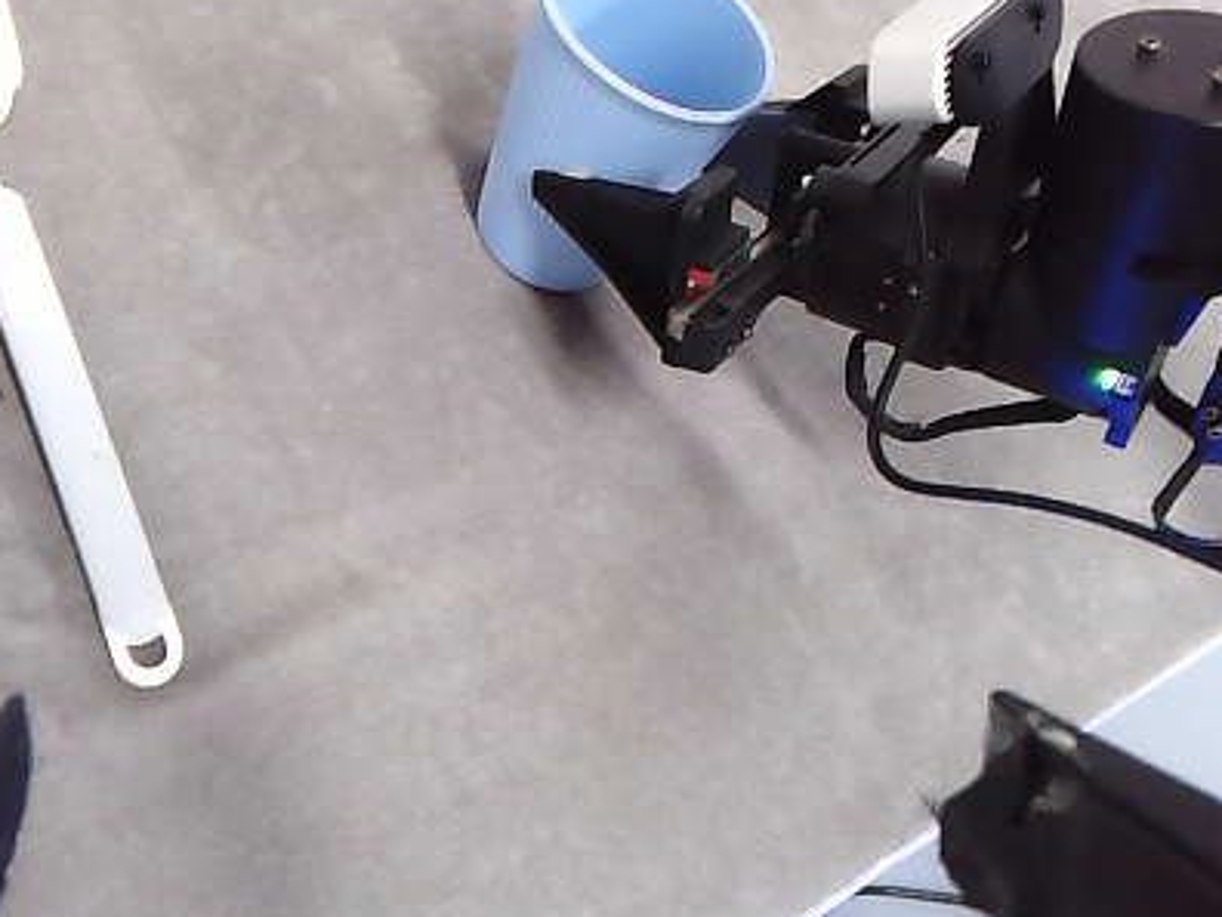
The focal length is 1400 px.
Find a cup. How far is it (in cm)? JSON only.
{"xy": [615, 106], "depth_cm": 43.2}
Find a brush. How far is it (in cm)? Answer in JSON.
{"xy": [7, 273], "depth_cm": 42.4}
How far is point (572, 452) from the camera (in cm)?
49.3
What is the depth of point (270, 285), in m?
0.48
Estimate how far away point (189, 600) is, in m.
0.41
